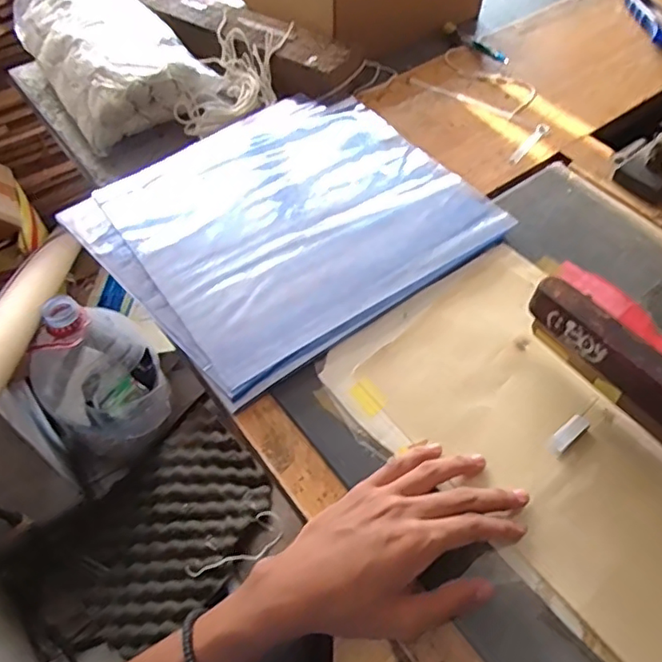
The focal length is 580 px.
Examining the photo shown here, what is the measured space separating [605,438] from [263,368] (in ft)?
0.853

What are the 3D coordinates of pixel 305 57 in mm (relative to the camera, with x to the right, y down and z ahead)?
(-31, -330, 702)

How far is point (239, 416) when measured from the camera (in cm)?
45.0

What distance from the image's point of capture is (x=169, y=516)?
4.047 feet

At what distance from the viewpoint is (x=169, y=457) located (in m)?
1.296

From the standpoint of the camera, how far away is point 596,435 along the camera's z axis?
0.426 metres

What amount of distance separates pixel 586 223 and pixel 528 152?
0.121 meters

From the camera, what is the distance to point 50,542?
124.9 centimetres

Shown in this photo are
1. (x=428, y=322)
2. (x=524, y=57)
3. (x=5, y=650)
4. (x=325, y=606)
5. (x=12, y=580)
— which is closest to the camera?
(x=325, y=606)

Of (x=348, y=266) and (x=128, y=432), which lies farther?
(x=128, y=432)

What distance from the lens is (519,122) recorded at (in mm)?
671

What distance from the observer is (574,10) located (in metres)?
0.831

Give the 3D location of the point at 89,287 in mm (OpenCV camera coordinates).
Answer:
(-677, -122, 1634)

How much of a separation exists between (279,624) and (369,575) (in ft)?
0.205

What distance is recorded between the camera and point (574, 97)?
0.704 metres

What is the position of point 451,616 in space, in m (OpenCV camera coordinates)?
(0.075, 0.179, 0.365)

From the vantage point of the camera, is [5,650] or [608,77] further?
[5,650]

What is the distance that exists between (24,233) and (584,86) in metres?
1.230

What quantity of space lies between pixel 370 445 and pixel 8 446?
84.9cm

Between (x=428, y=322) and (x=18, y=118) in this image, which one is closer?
(x=428, y=322)

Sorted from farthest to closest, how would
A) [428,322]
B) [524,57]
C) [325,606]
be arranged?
[524,57], [428,322], [325,606]

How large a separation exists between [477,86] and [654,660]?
0.615m

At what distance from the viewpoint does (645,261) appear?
0.535m
